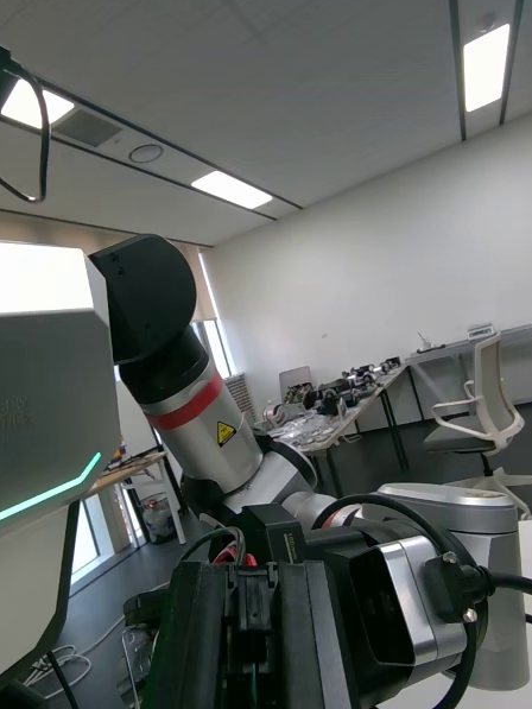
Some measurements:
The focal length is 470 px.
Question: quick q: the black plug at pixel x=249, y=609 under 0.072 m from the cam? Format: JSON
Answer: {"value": false}

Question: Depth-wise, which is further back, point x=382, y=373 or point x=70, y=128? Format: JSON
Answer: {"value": "point x=382, y=373"}

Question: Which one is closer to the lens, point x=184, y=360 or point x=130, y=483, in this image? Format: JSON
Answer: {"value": "point x=184, y=360"}

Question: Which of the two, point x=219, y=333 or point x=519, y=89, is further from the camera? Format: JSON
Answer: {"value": "point x=219, y=333"}

